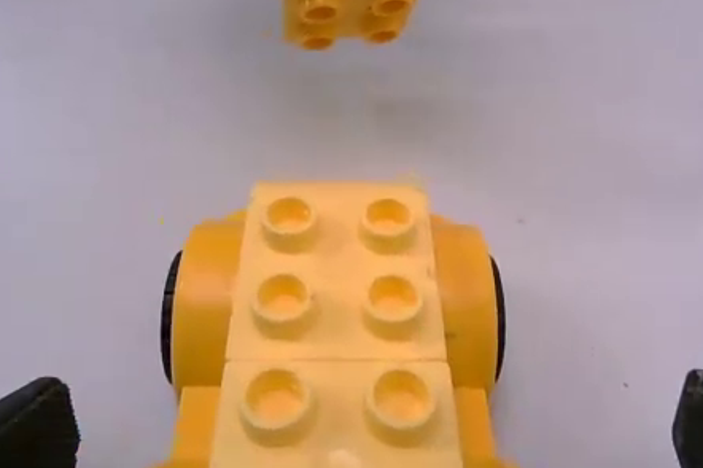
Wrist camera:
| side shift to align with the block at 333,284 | left by 6 mm |
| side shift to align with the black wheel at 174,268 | left by 36 mm |
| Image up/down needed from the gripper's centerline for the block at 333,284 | up |
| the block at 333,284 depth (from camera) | 97 mm |
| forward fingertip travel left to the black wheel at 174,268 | 24 mm |
